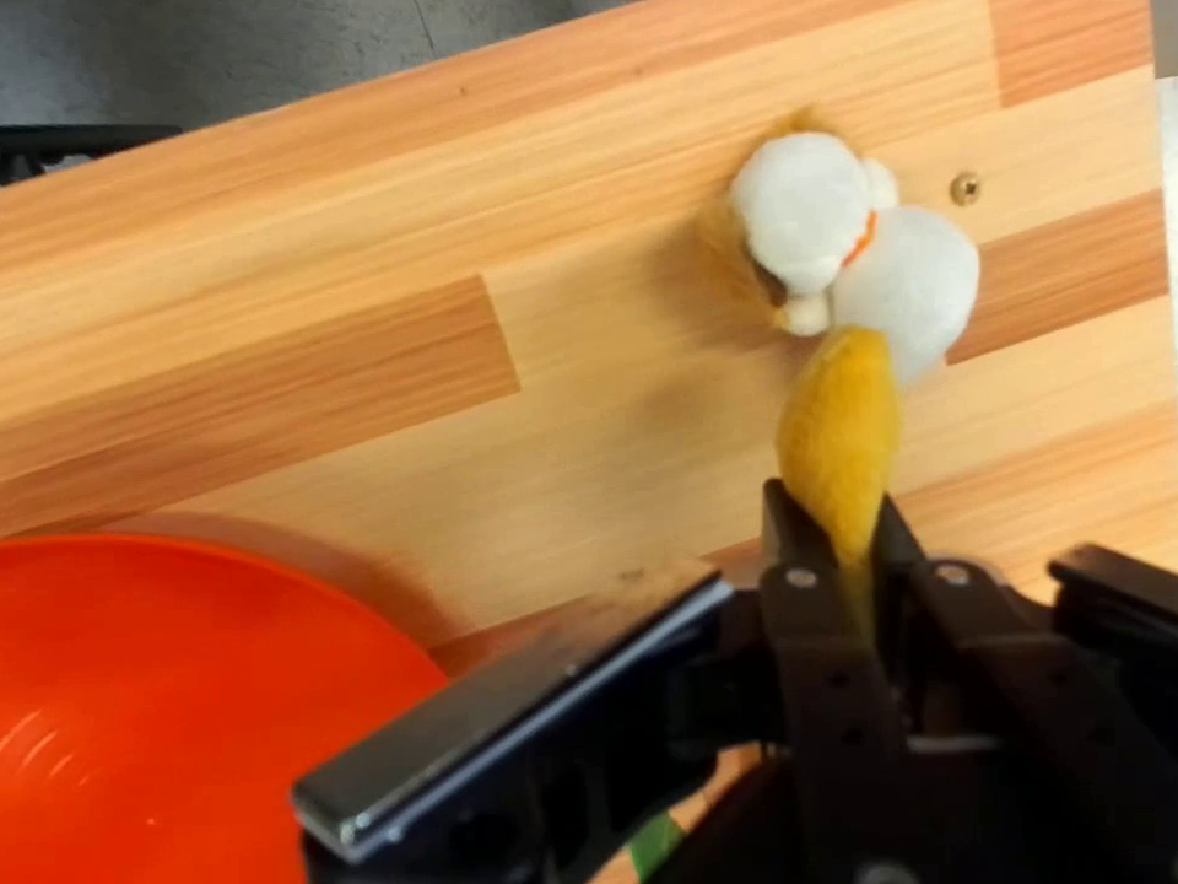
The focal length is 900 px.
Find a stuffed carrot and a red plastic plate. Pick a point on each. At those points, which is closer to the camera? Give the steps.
Stuffed carrot: pixel (841, 422), depth ≈ 16.0 cm
Red plastic plate: pixel (130, 701), depth ≈ 23.2 cm
Depths: 16.0 < 23.2
Closer: stuffed carrot
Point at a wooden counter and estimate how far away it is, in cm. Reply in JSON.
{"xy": [585, 492], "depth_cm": 23.7}
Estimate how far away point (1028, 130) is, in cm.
22.5
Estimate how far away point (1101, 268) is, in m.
0.241
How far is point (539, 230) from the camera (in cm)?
21.3
